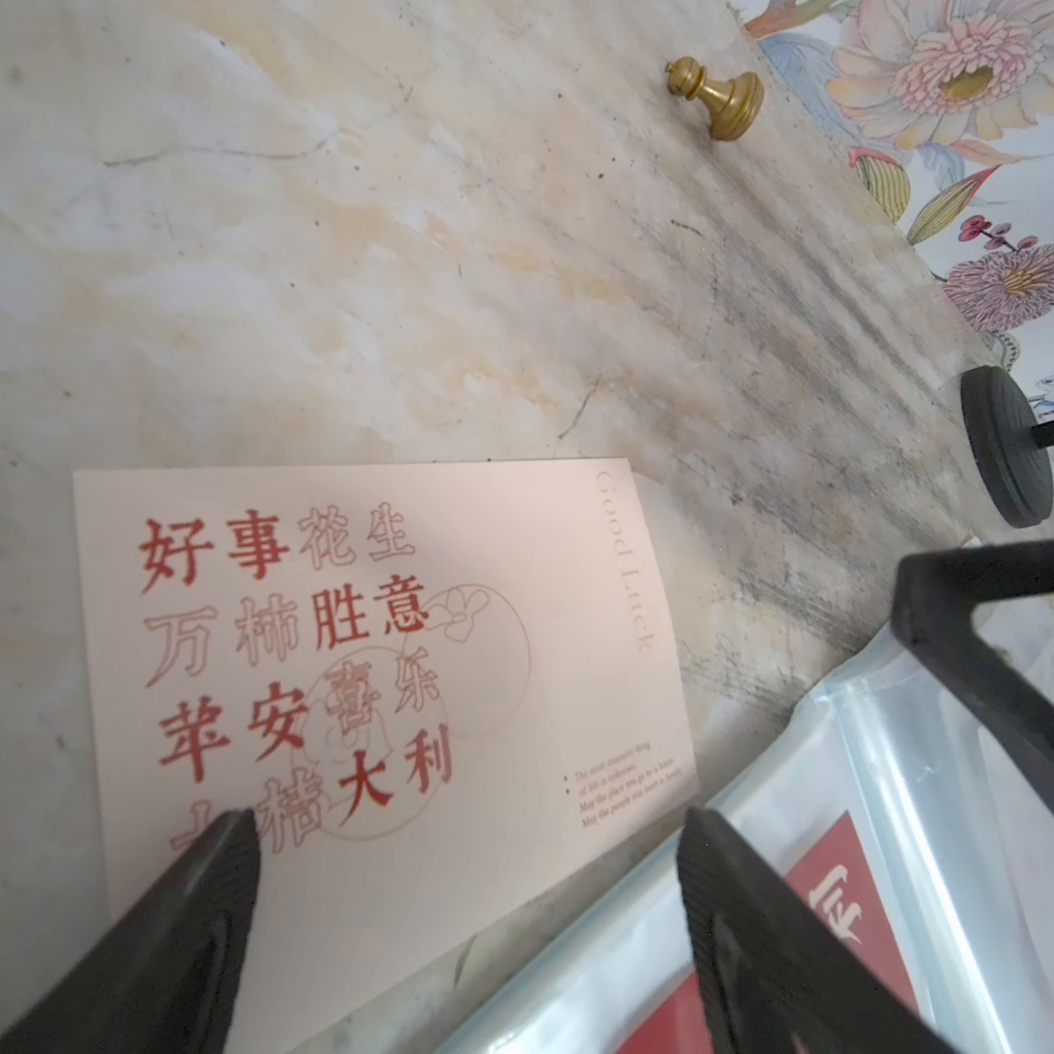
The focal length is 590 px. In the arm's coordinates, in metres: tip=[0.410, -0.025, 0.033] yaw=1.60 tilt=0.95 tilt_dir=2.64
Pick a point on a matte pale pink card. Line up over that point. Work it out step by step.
Matte pale pink card: at (384, 677)
Where the gripper would land: (397, 826)
Error right in the image ≈ -0.005 m
Error up in the image ≈ 0.026 m
Image right, in the arm's axes = (cos(yaw), sin(yaw)) = (cos(1.60), sin(1.60)) = (-0.029, 1.000)
Image up, in the arm's axes = (-sin(yaw), cos(yaw)) = (-1.000, -0.029)
Move = error right × image right + error up × image up = -0.005 × (-0.029, 1.000) + 0.026 × (-1.000, -0.029) = (-0.026, -0.006) m
New position = tip + move = (0.410, -0.025) + (-0.026, -0.006) = (0.384, -0.031) m
Distance to move = √((-0.026)² + (-0.006)²) = 0.027 m
Lined up before moving (within 0.02 m)? 0.027 ≥ 0.02, so no
